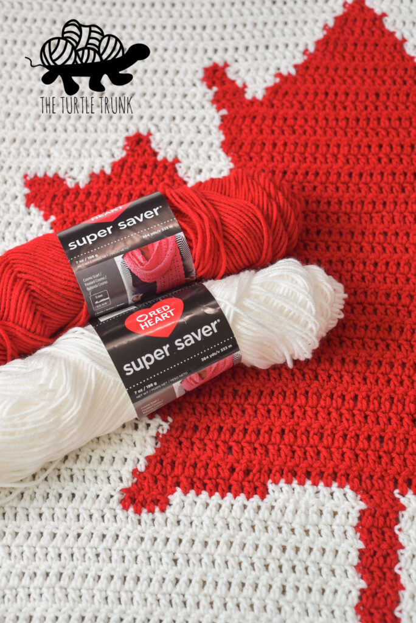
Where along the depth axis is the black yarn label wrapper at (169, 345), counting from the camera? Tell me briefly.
That's 0.595 m.

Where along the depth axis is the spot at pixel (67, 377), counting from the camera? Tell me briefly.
That's 0.576 m.

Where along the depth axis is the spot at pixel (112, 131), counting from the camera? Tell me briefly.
That's 0.703 m.

